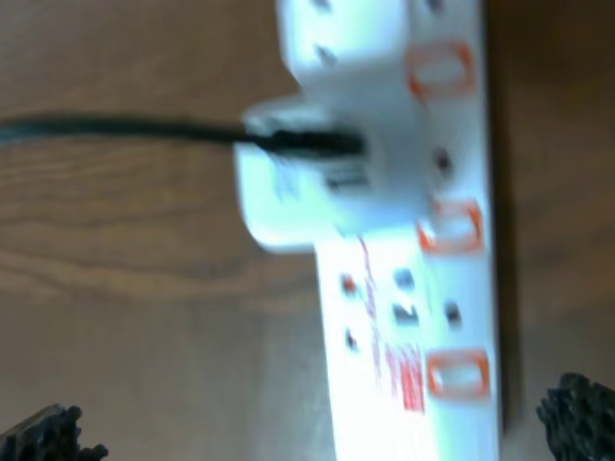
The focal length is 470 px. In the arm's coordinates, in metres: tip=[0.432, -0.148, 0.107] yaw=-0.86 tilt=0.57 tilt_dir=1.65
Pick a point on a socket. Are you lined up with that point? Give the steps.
Socket: pixel (405, 313)
Where the gripper would land: (412, 328)
Gap right in the picture ≈ -0.002 m
Gap up in the picture ≈ 0.005 m
Picture right, in the arm's axes = (cos(yaw), sin(yaw)) = (cos(-0.86), sin(-0.86)) = (0.652, -0.758)
Picture up, in the arm's axes = (-sin(yaw), cos(yaw)) = (0.758, 0.652)
Move = gap right · picture right + gap up · picture up = -0.002 · (0.652, -0.758) + 0.005 · (0.758, 0.652) = (0.002, 0.005) m
Goal = tip + move = (0.432, -0.148) + (0.002, 0.005) = (0.434, -0.143) m
Distance to move = √(0.002² + 0.005²) = 0.005 m
Lined up (within 0.02 m)? 0.005 < 0.02, so yes
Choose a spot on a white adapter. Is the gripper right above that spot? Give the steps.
White adapter: pixel (299, 190)
Where the gripper would land: (412, 328)
Gap right in the picture ≈ -0.032 m
Gap up in the picture ≈ 0.050 m
Picture right, in the arm's axes = (cos(yaw), sin(yaw)) = (cos(-0.86), sin(-0.86)) = (0.652, -0.758)
Picture up, in the arm's axes = (-sin(yaw), cos(yaw)) = (0.758, 0.652)
Move = gap right · picture right + gap up · picture up = -0.032 · (0.652, -0.758) + 0.050 · (0.758, 0.652) = (0.017, 0.057) m
Goal = tip + move = (0.432, -0.148) + (0.017, 0.057) = (0.449, -0.091) m
Distance to move = √(0.017² + 0.057²) = 0.059 m
Lined up (within 0.02 m)? 0.059 ≥ 0.02, so no
